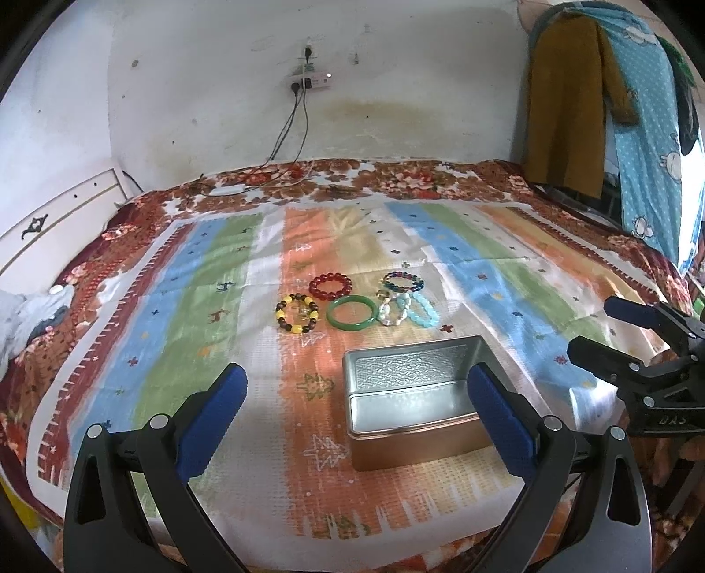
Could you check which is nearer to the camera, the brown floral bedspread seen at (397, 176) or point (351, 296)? point (351, 296)
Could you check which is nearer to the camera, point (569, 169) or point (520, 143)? point (569, 169)
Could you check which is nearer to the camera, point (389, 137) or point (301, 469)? point (301, 469)
